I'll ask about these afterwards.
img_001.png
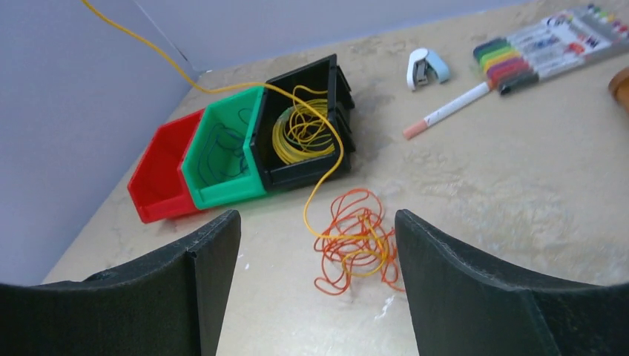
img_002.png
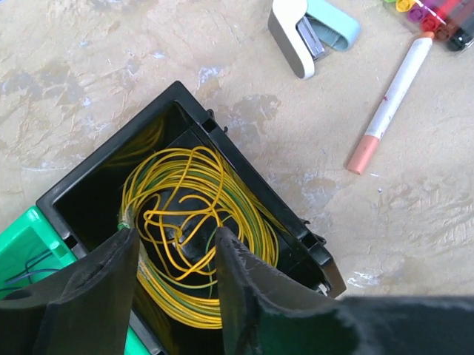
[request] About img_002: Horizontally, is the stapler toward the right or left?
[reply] right
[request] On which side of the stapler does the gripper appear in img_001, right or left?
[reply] left
